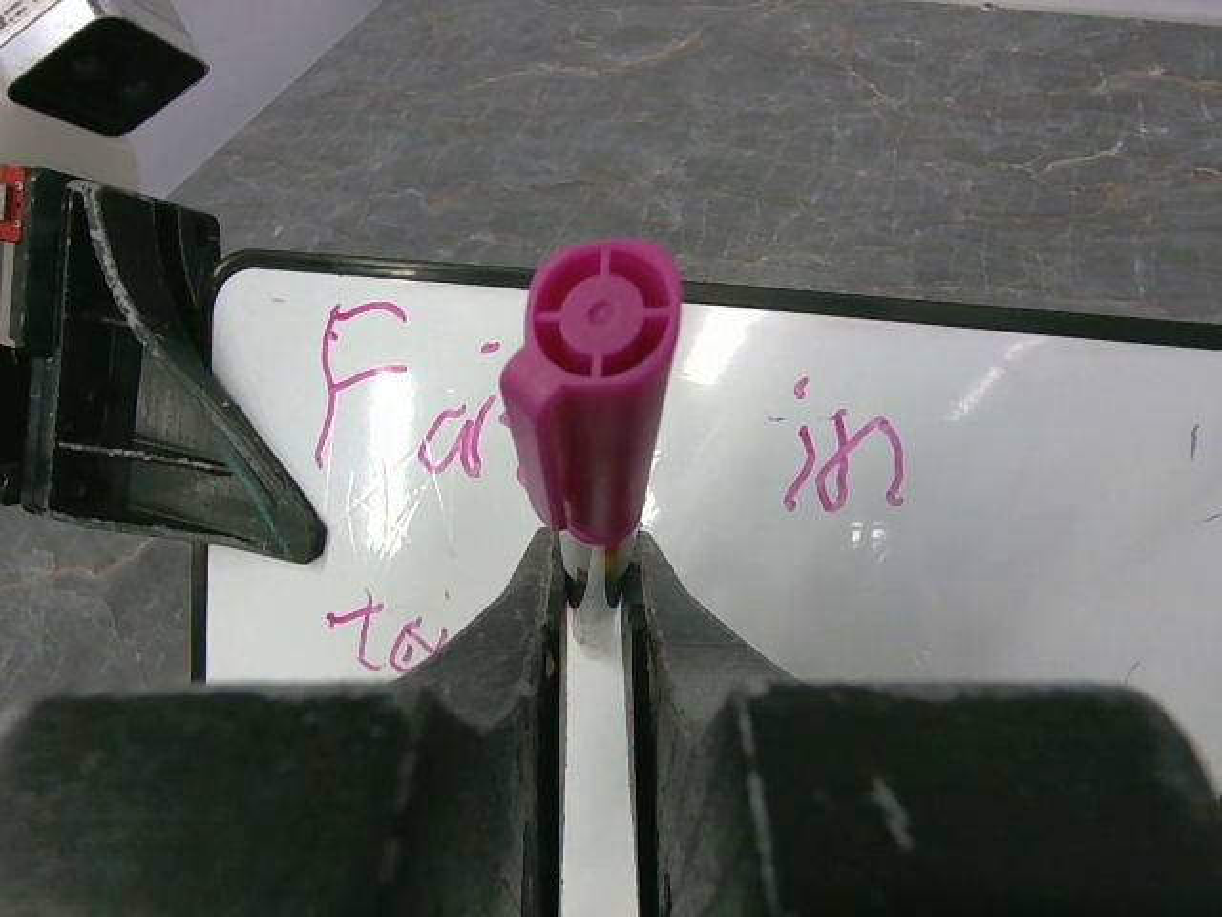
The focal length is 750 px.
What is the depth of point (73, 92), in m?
0.210
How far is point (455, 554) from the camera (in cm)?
22.5
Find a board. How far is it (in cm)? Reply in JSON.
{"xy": [905, 495], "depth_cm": 18.3}
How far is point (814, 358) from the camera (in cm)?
18.7
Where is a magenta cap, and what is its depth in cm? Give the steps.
Location: (583, 386)
Opposite edges: (504, 370), (663, 402)
Apparent size = √((663 − 504)² + (402 − 370)²) = 162 px
Real size ≈ 1.4 cm
Depth = focal length × real size / apparent size = 750 × 1.4 / 162 = 6.5 cm
